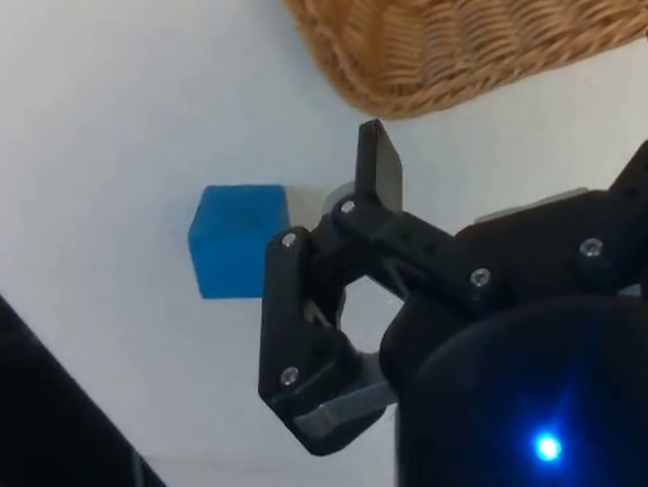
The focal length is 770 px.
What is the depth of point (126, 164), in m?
0.467
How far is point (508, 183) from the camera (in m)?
0.473
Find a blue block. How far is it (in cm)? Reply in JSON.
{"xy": [238, 219], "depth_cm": 44.8}
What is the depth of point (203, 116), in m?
0.445
